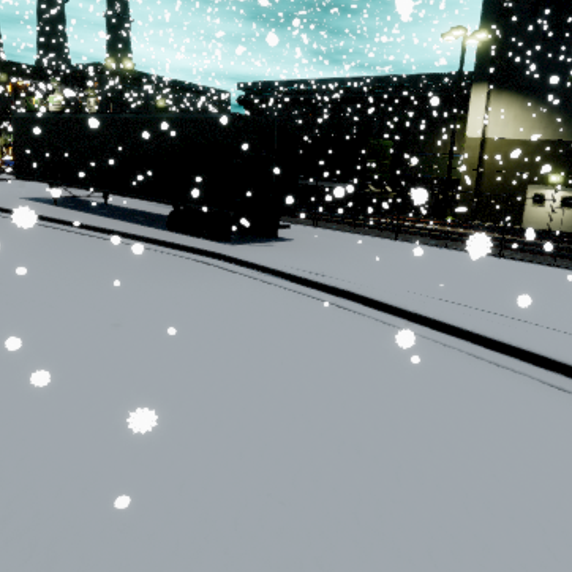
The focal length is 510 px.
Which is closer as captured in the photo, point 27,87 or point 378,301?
point 378,301

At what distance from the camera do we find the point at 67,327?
26.5 feet

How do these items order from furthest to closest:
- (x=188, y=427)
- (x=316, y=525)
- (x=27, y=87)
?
(x=27, y=87)
(x=188, y=427)
(x=316, y=525)

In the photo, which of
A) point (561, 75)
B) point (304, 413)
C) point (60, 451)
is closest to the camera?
point (60, 451)

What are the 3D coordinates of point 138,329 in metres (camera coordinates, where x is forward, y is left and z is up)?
(8.12, 2.20, -0.68)

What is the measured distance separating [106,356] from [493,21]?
29.5m

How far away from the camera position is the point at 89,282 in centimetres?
1101

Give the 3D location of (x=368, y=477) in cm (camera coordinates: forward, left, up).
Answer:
(433, -74, -168)

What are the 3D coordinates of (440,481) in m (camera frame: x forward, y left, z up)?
(4.27, -1.36, -1.71)

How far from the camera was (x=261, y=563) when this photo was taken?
11.2 feet

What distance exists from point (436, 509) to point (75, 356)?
16.4 feet

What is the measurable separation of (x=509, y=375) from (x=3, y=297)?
8556 mm

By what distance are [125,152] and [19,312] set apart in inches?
429

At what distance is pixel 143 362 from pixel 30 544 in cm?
329

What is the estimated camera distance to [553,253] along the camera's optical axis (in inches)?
633

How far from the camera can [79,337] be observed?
766 centimetres

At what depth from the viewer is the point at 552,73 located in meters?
26.1

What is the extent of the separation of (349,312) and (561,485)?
560cm

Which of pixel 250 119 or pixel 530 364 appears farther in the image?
pixel 250 119

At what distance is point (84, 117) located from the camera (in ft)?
65.7

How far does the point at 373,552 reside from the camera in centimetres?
348

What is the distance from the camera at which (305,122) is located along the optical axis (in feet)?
132

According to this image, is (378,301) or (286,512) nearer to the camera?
(286,512)
